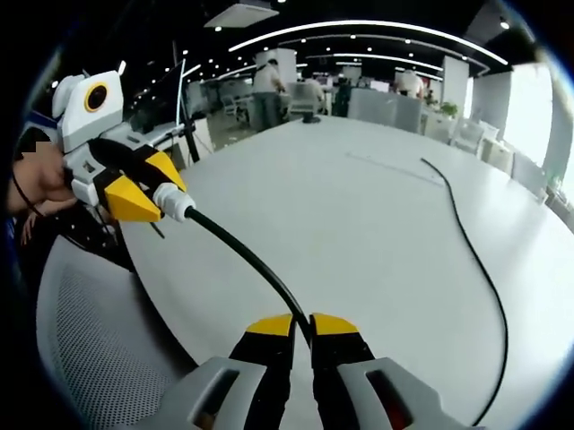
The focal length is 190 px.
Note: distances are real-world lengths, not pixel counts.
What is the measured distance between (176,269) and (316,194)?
0.945ft

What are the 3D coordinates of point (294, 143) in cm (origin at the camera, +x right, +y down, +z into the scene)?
(-0.3, -27.6, 62.3)

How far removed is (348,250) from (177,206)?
0.741 feet

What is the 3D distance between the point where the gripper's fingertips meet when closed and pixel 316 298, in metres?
0.09

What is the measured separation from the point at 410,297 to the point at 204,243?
1.032 ft

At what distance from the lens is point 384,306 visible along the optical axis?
191 mm

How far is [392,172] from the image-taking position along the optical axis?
441mm

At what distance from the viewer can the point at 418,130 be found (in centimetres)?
80.0

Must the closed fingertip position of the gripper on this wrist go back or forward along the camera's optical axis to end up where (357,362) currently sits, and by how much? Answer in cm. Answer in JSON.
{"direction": "back", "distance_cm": 7.2}

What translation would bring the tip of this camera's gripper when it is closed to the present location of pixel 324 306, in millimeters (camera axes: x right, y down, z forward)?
(29, 35, 76)

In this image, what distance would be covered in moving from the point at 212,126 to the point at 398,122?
438.4 centimetres

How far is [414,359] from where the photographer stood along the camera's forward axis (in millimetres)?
134

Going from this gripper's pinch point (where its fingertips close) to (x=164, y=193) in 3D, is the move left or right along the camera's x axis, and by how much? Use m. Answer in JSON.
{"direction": "left", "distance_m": 0.087}

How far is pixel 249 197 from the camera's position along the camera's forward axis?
379mm

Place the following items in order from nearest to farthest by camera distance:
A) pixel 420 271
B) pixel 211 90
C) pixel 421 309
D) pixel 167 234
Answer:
pixel 421 309
pixel 420 271
pixel 167 234
pixel 211 90

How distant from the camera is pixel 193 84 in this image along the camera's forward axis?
3.44m

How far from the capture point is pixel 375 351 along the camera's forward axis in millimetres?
153

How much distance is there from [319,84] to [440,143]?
250.6cm

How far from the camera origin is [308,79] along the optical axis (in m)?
2.41

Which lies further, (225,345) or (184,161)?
(184,161)

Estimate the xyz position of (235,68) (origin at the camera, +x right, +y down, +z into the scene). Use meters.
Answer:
(-1.663, -4.280, 3.773)

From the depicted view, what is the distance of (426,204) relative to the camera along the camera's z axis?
1.087 feet

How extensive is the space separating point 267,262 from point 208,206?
202 mm

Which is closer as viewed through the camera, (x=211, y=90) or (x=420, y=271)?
(x=420, y=271)

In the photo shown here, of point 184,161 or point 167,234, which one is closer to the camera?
point 167,234

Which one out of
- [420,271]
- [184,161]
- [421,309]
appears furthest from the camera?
[184,161]

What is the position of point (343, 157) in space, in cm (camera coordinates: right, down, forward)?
(13.8, -19.0, 51.6)
